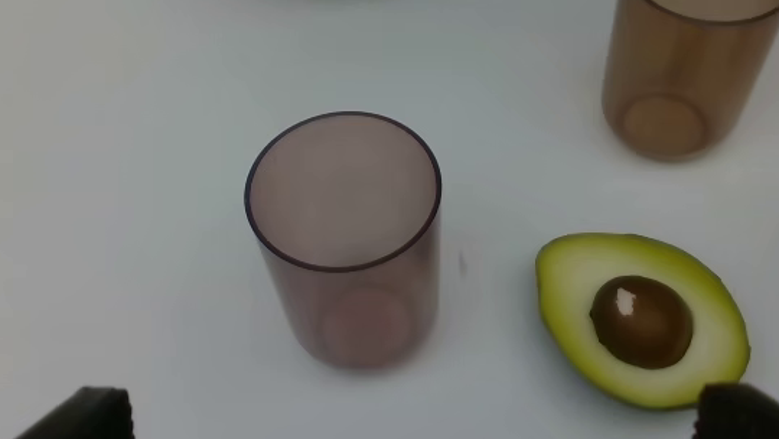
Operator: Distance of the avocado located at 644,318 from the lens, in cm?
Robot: approx. 34.0 cm
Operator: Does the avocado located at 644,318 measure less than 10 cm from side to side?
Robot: yes
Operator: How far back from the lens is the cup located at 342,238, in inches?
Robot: approx. 15.6 in
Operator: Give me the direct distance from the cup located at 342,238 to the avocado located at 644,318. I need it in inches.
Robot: approx. 5.3 in
